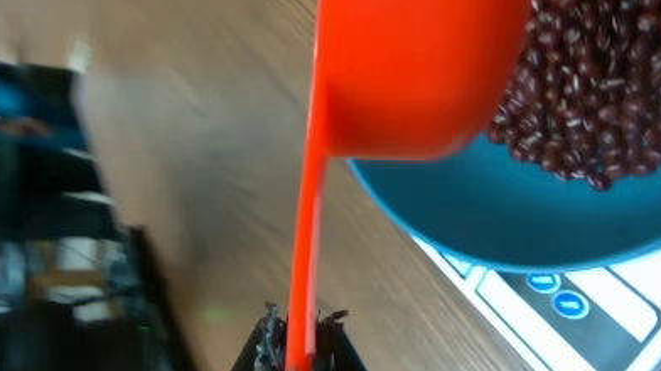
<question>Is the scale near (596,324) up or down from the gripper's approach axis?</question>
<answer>down</answer>
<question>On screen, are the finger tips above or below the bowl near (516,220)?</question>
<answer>below</answer>
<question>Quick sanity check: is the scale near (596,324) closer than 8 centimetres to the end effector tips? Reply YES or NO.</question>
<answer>NO</answer>
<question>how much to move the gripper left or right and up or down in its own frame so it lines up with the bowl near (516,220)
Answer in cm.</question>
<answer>6.7 right, 2.5 down</answer>
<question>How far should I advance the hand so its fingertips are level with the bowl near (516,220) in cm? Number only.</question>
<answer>8.2</answer>
